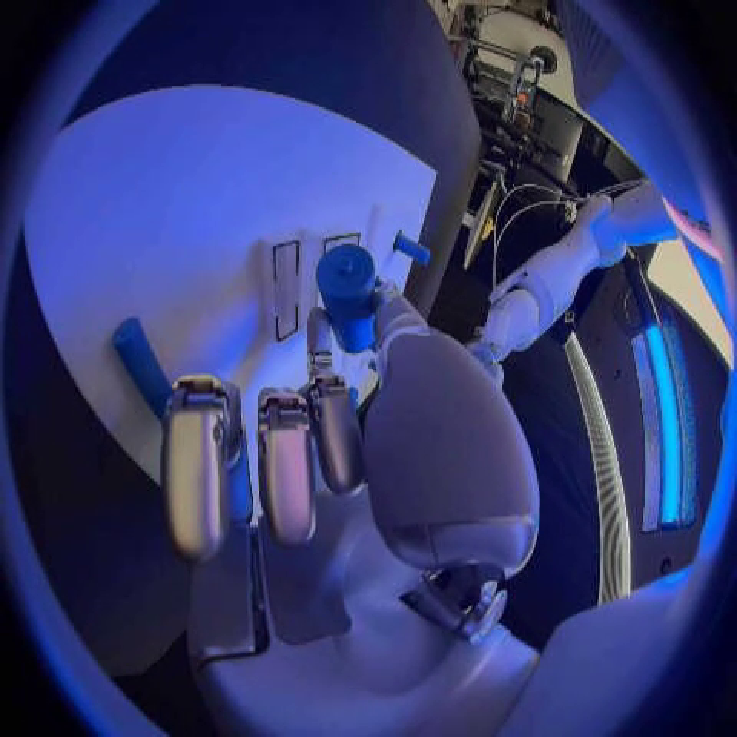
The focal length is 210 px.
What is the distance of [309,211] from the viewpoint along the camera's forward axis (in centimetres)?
12.1

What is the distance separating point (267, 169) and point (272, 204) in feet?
0.06

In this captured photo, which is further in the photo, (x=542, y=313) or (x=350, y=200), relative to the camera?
(x=542, y=313)

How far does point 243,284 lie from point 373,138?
13.7 cm

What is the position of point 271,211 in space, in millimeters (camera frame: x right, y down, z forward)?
(-53, -71, 99)

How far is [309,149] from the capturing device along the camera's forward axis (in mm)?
96

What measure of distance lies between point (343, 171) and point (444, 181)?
10.79 inches

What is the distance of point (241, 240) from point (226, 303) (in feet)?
0.10

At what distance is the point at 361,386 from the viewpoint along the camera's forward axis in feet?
1.30

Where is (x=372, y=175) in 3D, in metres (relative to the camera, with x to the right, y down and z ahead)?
(0.007, -0.132, 0.150)

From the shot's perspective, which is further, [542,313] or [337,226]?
[542,313]

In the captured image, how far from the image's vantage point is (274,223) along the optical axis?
4.11 inches

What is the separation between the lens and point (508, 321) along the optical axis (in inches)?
12.31

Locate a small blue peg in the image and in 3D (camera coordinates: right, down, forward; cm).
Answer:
(410, 247), at (5.4, -11.0, 22.1)

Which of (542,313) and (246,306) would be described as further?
(542,313)

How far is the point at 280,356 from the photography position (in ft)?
0.53

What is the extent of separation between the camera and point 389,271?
260 mm

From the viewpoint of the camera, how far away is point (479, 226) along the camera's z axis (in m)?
1.29
